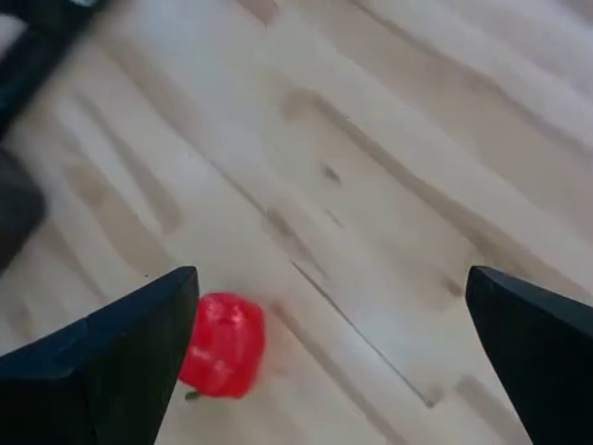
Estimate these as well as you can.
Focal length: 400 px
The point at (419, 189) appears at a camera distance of 34.7 centimetres.
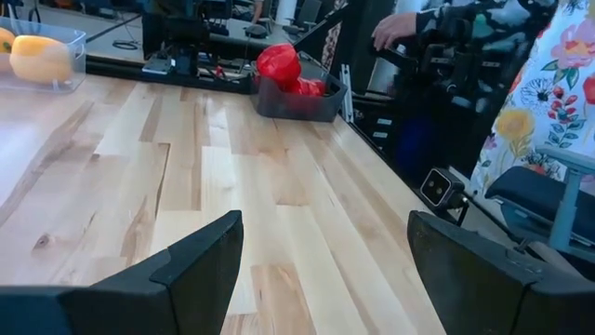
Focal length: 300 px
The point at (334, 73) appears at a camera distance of 76.8 centimetres.
